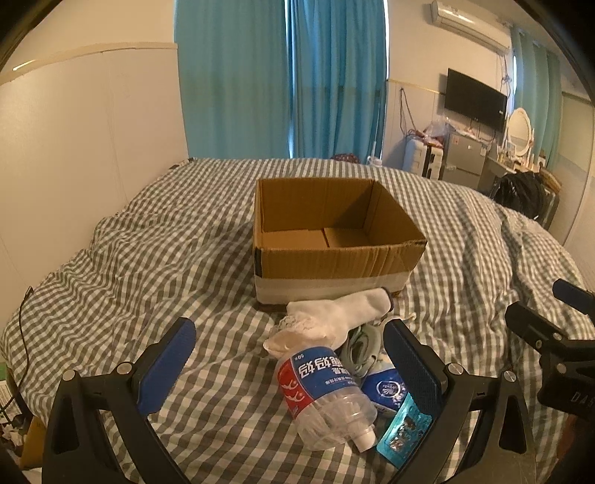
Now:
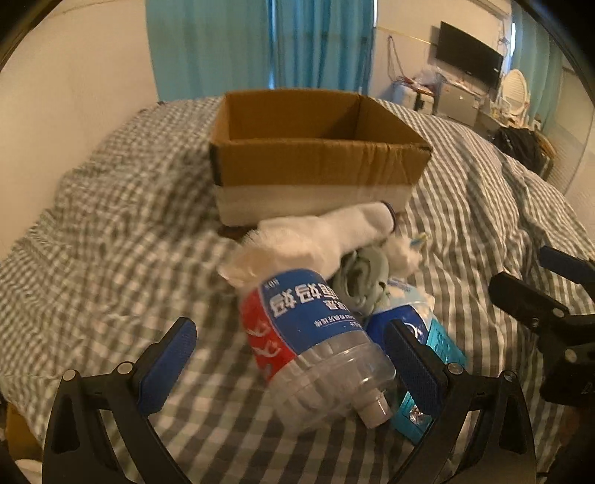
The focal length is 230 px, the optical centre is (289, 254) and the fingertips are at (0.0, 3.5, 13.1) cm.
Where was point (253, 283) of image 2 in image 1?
[287, 355]
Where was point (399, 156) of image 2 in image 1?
[398, 253]
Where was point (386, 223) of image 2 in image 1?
[385, 304]
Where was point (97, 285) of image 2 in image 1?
[146, 336]
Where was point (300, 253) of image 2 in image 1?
[319, 336]
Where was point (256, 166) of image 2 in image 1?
[288, 266]
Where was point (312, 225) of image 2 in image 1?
[328, 310]
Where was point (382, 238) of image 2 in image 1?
[381, 315]
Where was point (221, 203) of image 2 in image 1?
[259, 287]
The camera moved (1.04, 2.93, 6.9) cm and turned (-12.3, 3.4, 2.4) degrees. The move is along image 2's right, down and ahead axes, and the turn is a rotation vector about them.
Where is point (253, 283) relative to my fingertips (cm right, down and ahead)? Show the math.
Match in image 1: (287, 355)
Lens distortion: small
With the camera's turn undone = (287, 355) rotated by (12.3, -3.4, -2.4) degrees = (277, 301)
Parallax in x = 277 − 253 = 24 px
Pixels from centre = 277 − 289 = -12 px
Depth = (focal length × move right − pixels from centre × move ahead) ÷ parallax = (230 × 1.04 − (-12) × 6.9) ÷ 24 = (239.2 − (-82.8)) ÷ 24 = 322 ÷ 24 = 13.4 cm
Right of the camera = (x − centre x) × depth ÷ focal length = (253 − 289) × 13.4 ÷ 230 = -2.1 cm
Down from the camera = (y − centre y) × depth ÷ focal length = (283 − 254) × 13.4 ÷ 230 = 1.7 cm
Offset = (right, down, depth) − fingertips = (-2.1, 1.7, 13.4) − (0.0, 3.5, 13.1) = (-2.1, -1.8, 0.3) cm
Would closing now pinch that exact spot? maybe
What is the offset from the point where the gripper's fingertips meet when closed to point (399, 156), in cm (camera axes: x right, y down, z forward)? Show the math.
Match in image 1: (398, 253)
Lens distortion: too large to triangulate
Estimated depth ≈ 17.7 cm
Right of the camera ≈ 10.0 cm
Down from the camera ≈ -8.9 cm
Offset = (right, down, depth) − fingertips = (10.0, -8.9, 17.7) − (0.0, 3.5, 13.1) = (10.0, -12.4, 4.6) cm
Would closing now pinch that exact spot? no
